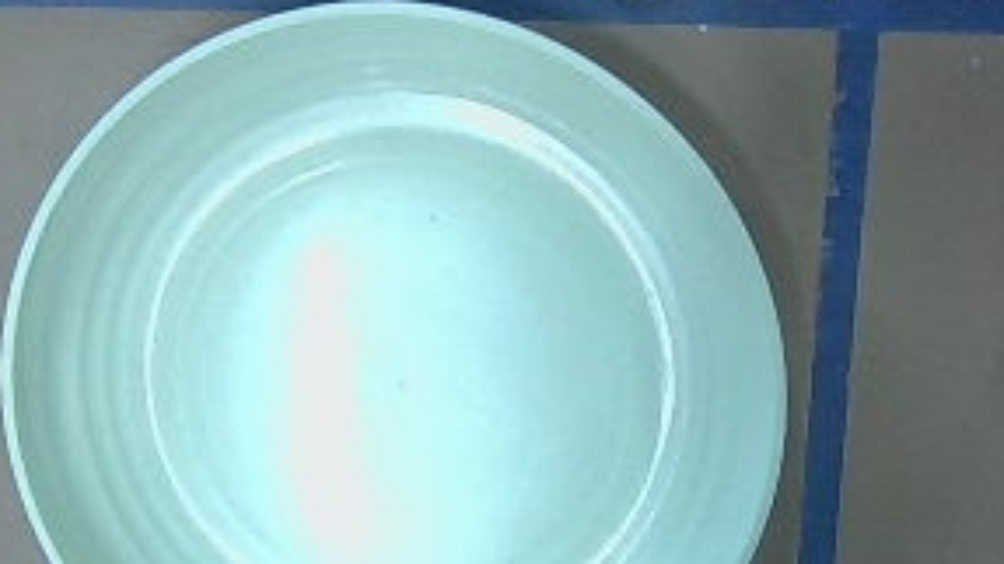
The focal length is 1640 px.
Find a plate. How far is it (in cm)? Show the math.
Pixel: (393, 355)
Edges: (1, 387), (785, 387)
Size in pixels = 785 - 1 = 784 px
Actual size ≈ 19.7 cm
Distance from the camera = focal length * actual size / size in pixels = 1640 * 19.7 / 784 = 41.2 cm
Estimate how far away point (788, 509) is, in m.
0.43
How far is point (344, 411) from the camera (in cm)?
42.8
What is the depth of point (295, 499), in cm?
43.5
